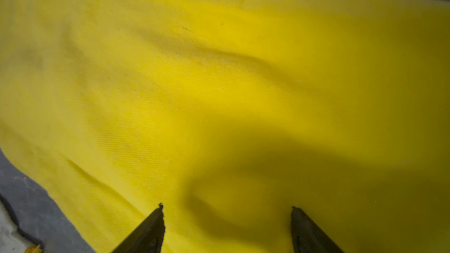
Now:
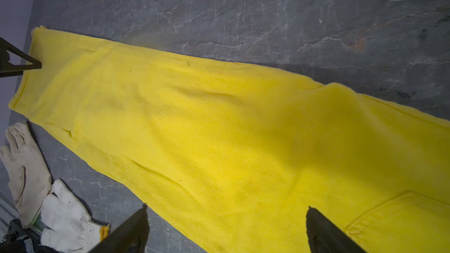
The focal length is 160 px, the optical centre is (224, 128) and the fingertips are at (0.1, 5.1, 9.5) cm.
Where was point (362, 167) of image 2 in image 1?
out of view
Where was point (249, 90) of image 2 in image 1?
[309, 50]
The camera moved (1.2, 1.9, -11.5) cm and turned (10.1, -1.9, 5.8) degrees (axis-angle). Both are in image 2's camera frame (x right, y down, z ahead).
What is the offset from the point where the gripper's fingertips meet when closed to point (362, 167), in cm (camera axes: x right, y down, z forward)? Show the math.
In image 1: out of view, so can't triangulate
Estimated depth ≈ 14.9 cm
Right of the camera ≈ 12.8 cm
Down from the camera ≈ 3.4 cm
From the fingertips = (right, down, depth) − fingertips = (12.8, 3.4, 14.9) − (0.1, 5.1, 9.5) = (12.7, -1.7, 5.4) cm
Between the fingers? no
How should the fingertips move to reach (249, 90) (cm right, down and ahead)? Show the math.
In image 1: (309, 50)
Lens distortion: small
Corrected for the turn = (309, 50) rotated by (-10.1, 1.9, -5.8) degrees = (303, 74)
Shift in x = 303 − 249 = 54 px
Pixels from centre = 303 − 224 = 79 px
Depth = (focal length × move right − pixels from centre × move ahead) / shift = (160 × 1.2 − 79 × (-11.5)) / 54 = (192 − (-908.5)) / 54 = 1100.5 / 54 = 20.4 cm
Right of the camera ≈ 3.2 cm
Down from the camera ≈ -4.5 cm
From the fingertips = (right, down, depth) − fingertips = (3.2, -4.5, 20.4) − (0.1, 5.1, 9.5) = (3.1, -9.6, 10.9) cm
Between the fingers? no
